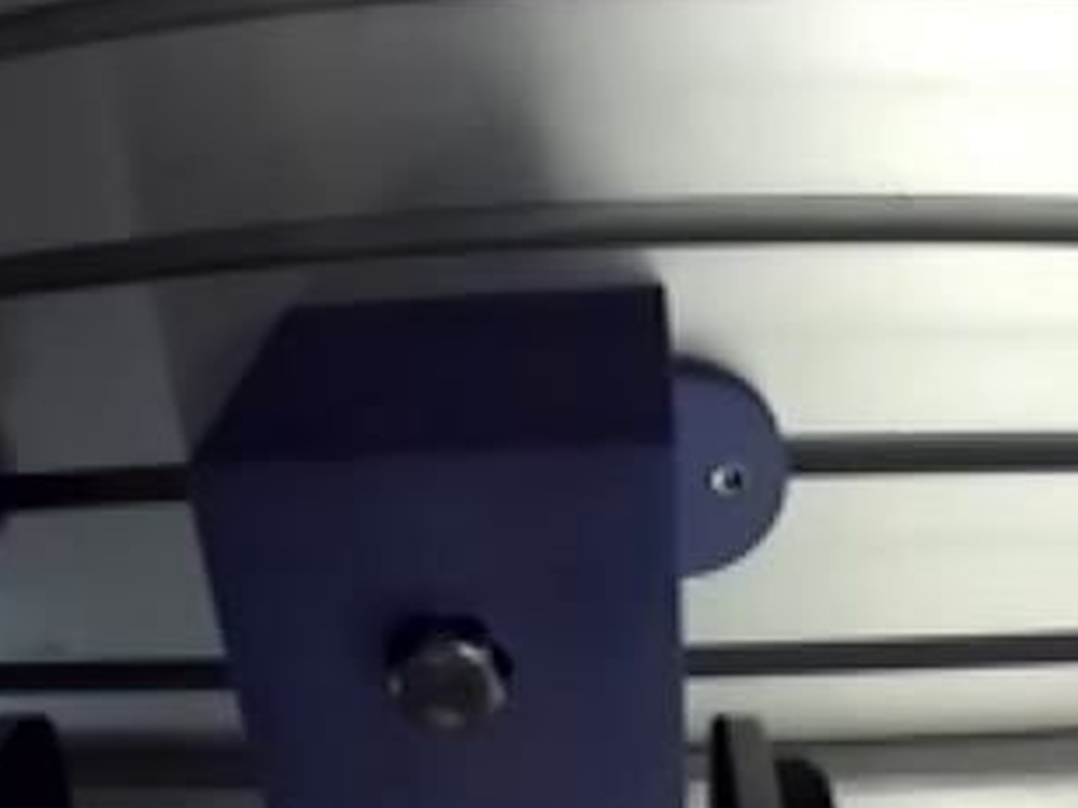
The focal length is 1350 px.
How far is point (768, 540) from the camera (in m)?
0.281
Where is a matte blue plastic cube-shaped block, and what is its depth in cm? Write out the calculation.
Pixel: (432, 466)
Edges: (210, 575), (672, 559)
Size in the image = sqrt((672 - 210)^2 + (575 - 559)^2) = 462 px
Real size: about 7.2 cm
Depth = focal length * real size / size in the image = 1350 * 7.2 / 462 = 21.0 cm
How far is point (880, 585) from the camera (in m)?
0.287
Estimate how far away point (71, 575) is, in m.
0.288
